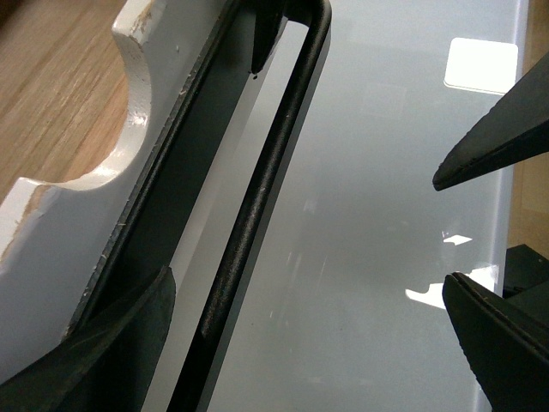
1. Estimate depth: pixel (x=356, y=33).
about 13.6 in
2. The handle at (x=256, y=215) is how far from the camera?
about 3.8 in
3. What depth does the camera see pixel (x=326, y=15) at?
about 4.8 in
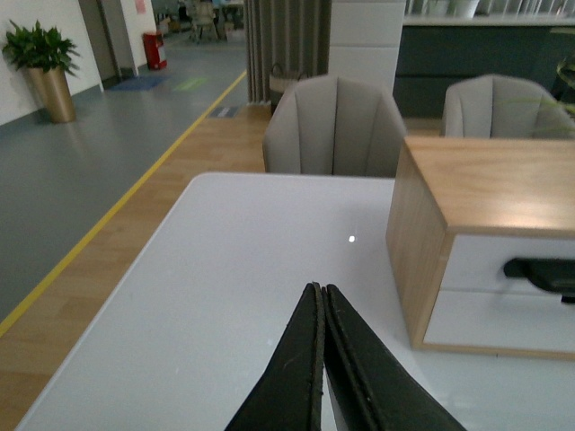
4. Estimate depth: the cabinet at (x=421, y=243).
about 18.0 in
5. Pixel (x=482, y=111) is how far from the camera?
about 48.3 in
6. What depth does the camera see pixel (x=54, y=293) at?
about 63.3 in
